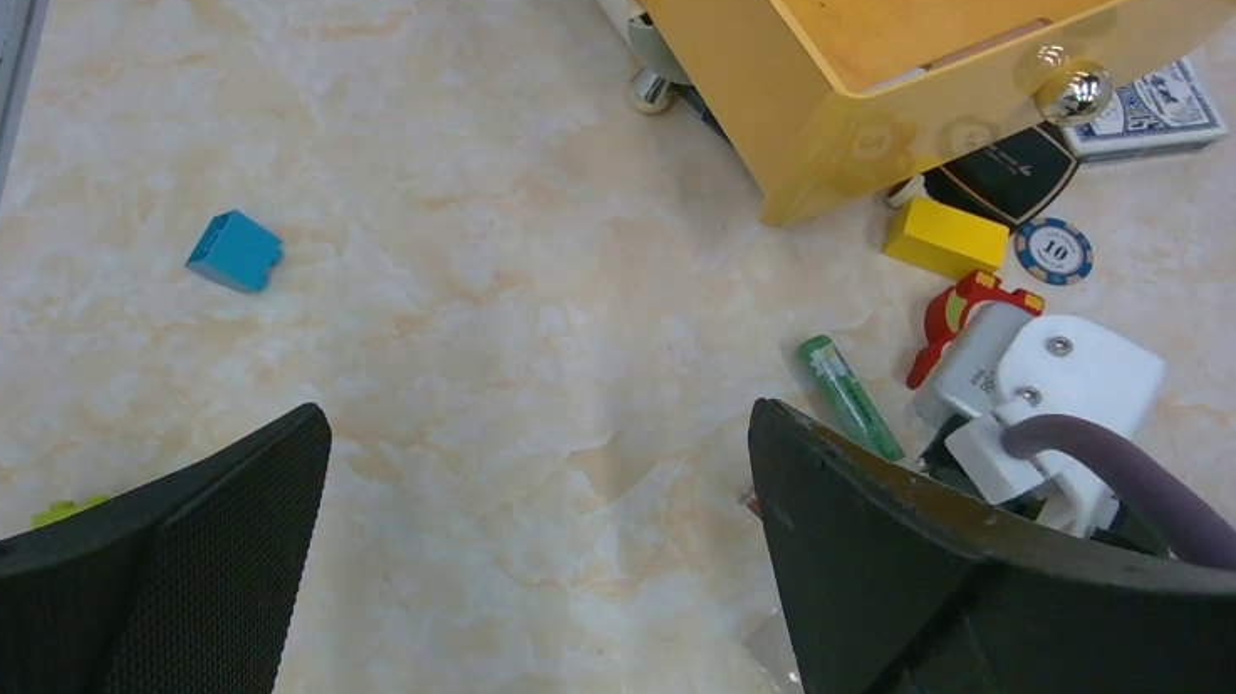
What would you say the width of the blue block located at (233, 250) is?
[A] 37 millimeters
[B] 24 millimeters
A
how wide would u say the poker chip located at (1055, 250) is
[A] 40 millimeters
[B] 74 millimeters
A
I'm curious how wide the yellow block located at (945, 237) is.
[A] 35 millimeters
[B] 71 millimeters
A
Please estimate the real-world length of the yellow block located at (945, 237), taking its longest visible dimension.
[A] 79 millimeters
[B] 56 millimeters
B
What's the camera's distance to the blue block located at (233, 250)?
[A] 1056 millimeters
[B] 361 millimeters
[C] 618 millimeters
B
